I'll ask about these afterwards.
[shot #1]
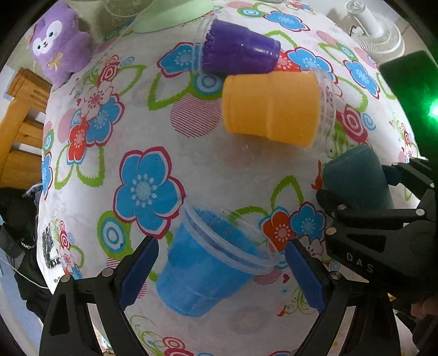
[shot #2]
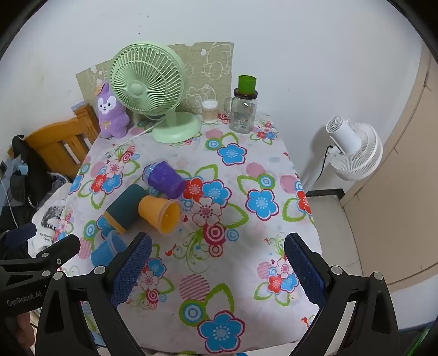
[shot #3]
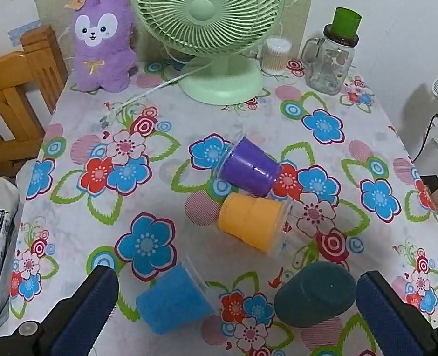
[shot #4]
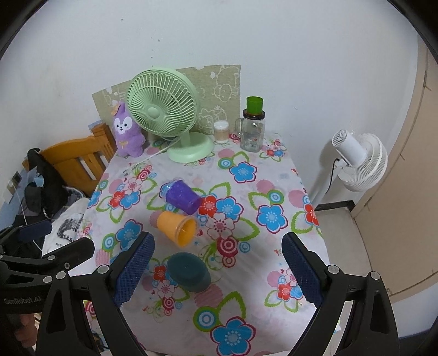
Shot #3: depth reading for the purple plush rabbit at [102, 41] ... 46.6 cm.
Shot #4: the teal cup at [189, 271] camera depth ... 23.3 cm.
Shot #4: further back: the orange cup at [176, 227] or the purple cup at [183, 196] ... The purple cup.
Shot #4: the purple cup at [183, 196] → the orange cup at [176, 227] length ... 9.3 cm.
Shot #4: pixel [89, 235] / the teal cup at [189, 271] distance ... 37.9 cm.
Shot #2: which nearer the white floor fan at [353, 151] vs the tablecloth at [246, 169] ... The tablecloth.
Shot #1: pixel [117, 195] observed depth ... 16.2 cm.
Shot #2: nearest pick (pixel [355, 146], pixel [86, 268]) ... Pixel [86, 268].
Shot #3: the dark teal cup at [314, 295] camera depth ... 23.7 cm.
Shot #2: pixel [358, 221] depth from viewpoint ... 99.2 cm.
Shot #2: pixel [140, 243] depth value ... 9.5 cm.
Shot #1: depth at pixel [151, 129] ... 16.5 cm.
